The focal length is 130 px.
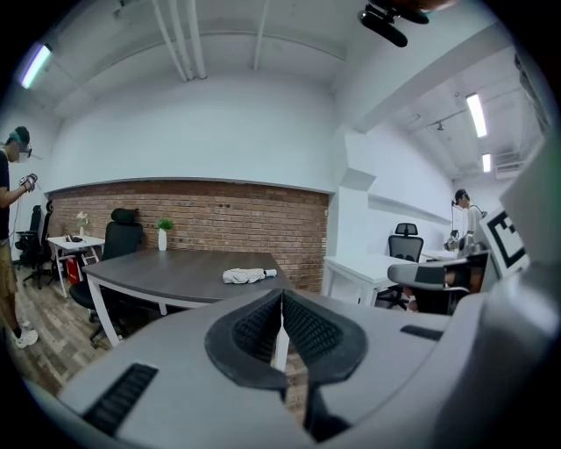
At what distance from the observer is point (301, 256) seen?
1.393 m

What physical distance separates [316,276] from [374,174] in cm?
132.1

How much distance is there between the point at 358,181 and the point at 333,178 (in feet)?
0.915

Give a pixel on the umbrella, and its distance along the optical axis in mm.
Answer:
[247, 276], 612 mm

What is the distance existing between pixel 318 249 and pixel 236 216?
0.955 metres

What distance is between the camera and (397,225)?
5.459 ft

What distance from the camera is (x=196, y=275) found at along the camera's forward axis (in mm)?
614

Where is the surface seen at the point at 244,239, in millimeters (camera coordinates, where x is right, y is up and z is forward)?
(-354, -153, 1261)

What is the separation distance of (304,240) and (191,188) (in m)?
1.285

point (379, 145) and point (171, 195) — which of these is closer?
point (171, 195)

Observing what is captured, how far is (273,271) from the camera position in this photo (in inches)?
28.15

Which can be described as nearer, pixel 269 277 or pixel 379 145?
pixel 269 277

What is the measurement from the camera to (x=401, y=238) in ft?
5.256

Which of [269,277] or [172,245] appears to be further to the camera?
[172,245]

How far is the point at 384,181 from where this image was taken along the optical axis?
152.2 centimetres

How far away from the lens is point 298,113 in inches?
50.10

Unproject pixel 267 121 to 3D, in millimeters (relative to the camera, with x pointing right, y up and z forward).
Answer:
(-133, 1089, 1190)

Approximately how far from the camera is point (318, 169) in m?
1.307
